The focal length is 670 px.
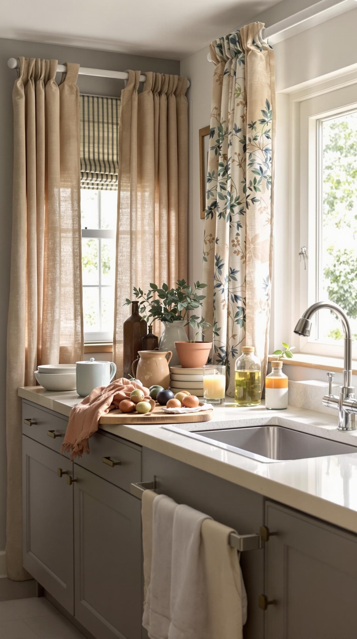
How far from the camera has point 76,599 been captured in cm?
252

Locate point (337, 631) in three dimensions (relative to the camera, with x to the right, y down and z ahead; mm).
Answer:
(311, 609, 1299)

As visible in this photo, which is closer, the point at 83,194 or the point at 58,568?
the point at 58,568

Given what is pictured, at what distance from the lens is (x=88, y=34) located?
305 centimetres

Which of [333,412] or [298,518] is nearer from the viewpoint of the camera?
[298,518]

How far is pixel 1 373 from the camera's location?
312cm

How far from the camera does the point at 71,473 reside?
2570mm

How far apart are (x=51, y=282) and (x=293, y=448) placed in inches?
55.4

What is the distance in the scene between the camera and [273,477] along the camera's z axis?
1477 millimetres

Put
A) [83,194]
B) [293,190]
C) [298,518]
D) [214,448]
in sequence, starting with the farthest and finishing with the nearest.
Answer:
[83,194] > [293,190] > [214,448] > [298,518]

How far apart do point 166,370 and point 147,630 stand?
102cm

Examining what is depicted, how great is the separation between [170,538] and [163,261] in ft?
5.76

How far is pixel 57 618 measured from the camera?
2.90 m

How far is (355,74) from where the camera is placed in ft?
7.90

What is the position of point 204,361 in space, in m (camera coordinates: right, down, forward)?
(0.11, 0.17, 2.74)

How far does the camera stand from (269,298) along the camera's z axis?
8.79ft

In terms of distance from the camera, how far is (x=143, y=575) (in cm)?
200

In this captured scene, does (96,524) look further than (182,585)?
Yes

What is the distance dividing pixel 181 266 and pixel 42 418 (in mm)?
1051

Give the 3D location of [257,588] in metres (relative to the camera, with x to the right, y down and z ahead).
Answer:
(0.18, 0.62, 1.55)

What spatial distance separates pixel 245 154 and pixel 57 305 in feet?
3.53

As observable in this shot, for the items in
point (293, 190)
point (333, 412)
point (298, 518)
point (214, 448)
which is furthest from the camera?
point (293, 190)

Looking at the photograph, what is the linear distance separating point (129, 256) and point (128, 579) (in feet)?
5.10
